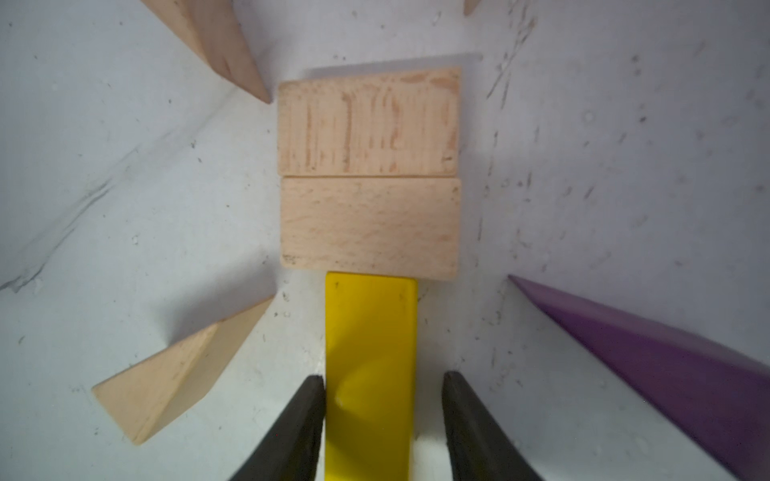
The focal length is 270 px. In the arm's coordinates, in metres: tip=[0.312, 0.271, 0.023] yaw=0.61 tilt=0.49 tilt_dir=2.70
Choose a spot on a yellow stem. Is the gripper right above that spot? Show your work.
Yellow stem: at (370, 334)
Going straight down, the gripper lands at: (382, 390)
Gap right in the picture ≈ -0.004 m
Gap up in the picture ≈ 0.021 m
Picture right, in the arm's axes = (cos(yaw), sin(yaw)) = (cos(0.61), sin(0.61)) = (0.820, 0.573)
Picture up, in the arm's axes = (-sin(yaw), cos(yaw)) = (-0.573, 0.820)
Move = gap right · picture right + gap up · picture up = -0.004 · (0.820, 0.573) + 0.021 · (-0.573, 0.820) = (-0.015, 0.015) m
Goal = tip + move = (0.312, 0.271) + (-0.015, 0.015) = (0.297, 0.286) m
Distance to move = √((-0.015)² + 0.015²) = 0.021 m
Lined up (within 0.02 m)? 0.021 ≥ 0.02, so no
